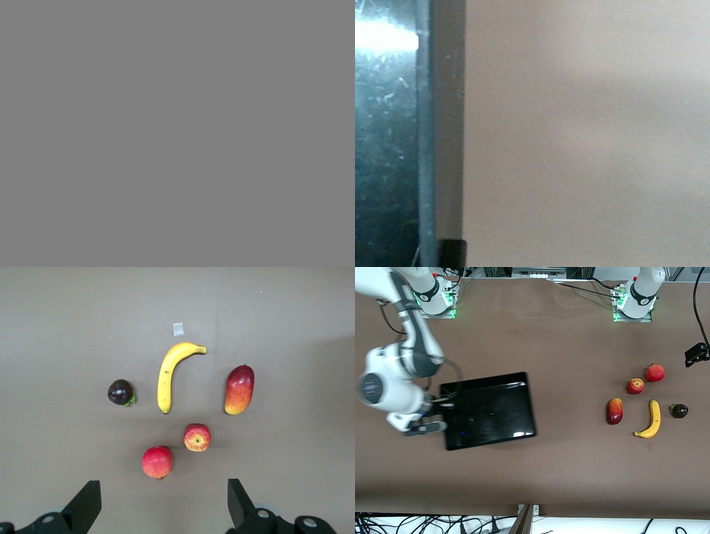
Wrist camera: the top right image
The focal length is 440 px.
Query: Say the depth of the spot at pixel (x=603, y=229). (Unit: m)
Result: About 0.326 m from the camera.
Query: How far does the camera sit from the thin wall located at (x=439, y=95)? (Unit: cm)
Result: I'd estimate 10.9 cm.
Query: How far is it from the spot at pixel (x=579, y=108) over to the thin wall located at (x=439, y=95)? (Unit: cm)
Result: Around 21.2 cm.
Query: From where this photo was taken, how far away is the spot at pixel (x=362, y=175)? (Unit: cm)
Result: It's 19.5 cm away.
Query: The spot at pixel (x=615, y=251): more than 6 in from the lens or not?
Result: Yep.
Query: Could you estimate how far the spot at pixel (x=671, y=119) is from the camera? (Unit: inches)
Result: 12.2 in.
